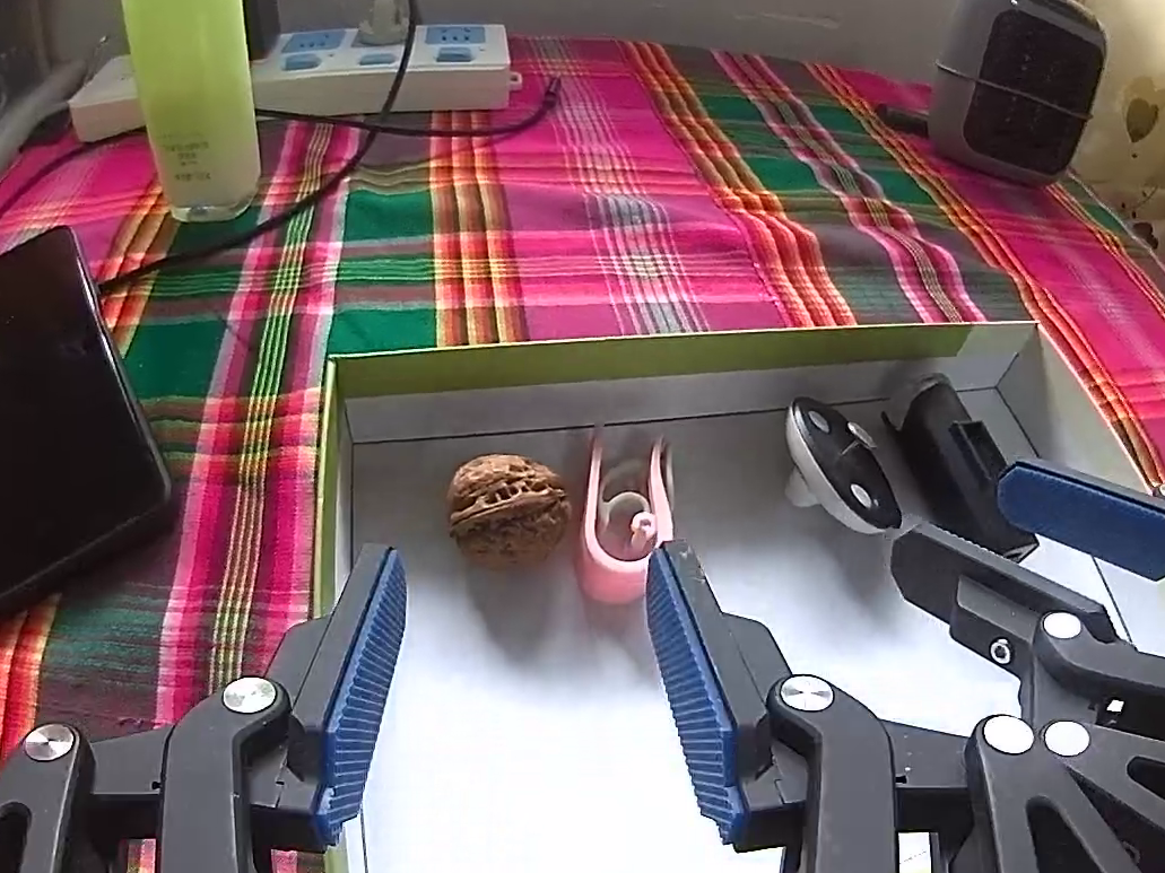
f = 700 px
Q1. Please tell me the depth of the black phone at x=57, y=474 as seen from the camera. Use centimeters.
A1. 17.1 cm

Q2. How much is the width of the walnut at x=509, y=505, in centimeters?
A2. 2.9 cm

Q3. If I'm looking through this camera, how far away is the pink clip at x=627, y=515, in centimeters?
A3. 17.2 cm

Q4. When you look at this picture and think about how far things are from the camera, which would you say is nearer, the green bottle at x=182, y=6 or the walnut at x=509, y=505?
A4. the walnut

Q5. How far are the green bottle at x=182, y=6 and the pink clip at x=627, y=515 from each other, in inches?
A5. 9.2 in

